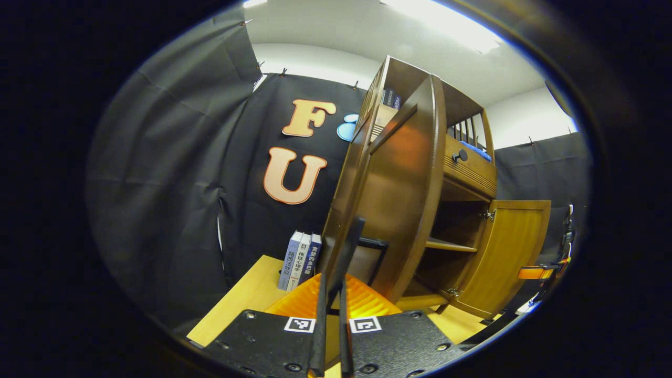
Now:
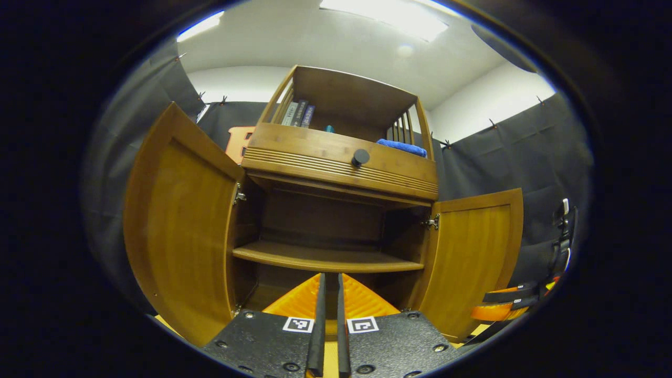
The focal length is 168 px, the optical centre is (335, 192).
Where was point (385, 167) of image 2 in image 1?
[469, 165]
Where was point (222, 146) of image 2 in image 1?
[286, 116]
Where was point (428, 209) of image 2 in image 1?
[486, 204]
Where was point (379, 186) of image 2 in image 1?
[467, 180]
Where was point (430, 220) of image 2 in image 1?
[488, 213]
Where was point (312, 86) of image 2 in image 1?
[401, 79]
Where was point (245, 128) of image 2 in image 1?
[312, 102]
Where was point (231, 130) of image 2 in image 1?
[296, 102]
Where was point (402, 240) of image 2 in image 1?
[458, 227]
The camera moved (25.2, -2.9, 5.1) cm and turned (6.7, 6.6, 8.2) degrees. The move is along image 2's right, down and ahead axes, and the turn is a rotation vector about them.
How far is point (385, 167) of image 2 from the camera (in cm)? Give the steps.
Match in image 1: (469, 165)
Lens distortion: too large to triangulate
Depth by eye ≈ 43.6 cm
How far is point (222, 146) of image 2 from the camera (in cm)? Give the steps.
Match in image 1: (286, 116)
Lens distortion: too large to triangulate
Depth by eye ≈ 86.7 cm
